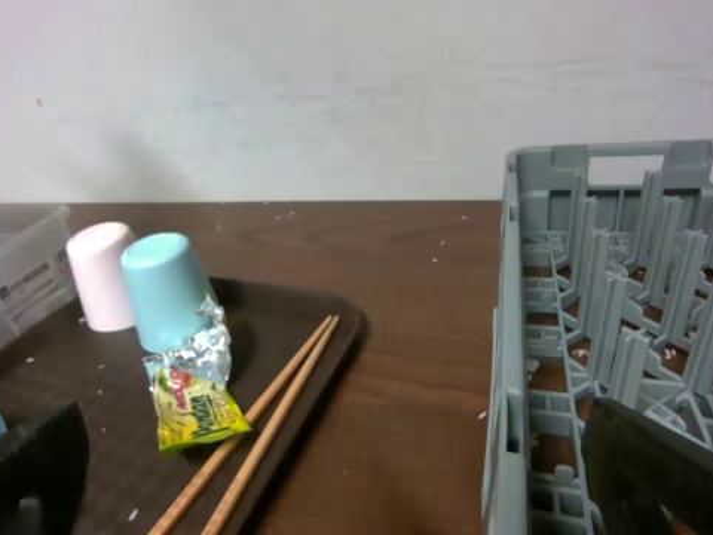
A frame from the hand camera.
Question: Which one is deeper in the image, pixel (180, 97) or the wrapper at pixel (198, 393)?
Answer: pixel (180, 97)

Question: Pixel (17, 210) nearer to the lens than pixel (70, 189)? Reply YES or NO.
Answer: YES

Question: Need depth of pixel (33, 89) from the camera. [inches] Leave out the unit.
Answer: 28.1

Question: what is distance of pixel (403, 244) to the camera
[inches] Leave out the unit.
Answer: 20.8

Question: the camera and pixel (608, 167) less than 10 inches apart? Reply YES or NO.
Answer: NO

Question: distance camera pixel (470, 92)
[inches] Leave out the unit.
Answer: 21.6

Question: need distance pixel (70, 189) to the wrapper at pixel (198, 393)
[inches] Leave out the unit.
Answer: 25.5

